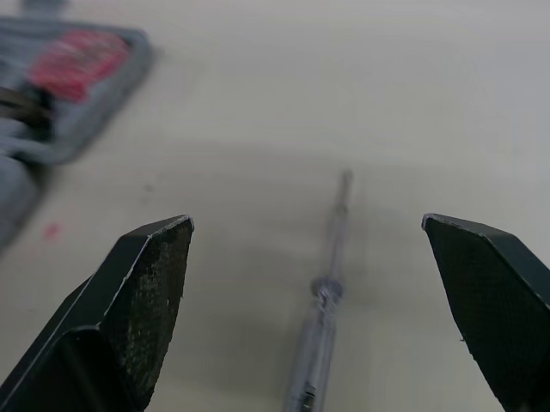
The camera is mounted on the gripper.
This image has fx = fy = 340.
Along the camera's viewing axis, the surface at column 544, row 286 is 0.06 m out.
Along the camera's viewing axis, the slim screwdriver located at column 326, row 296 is 0.14 m out.
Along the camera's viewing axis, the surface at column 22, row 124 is 0.19 m out.
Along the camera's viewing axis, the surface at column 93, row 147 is 0.20 m out.
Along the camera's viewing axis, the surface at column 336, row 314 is 0.13 m out.
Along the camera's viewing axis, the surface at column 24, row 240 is 0.17 m out.
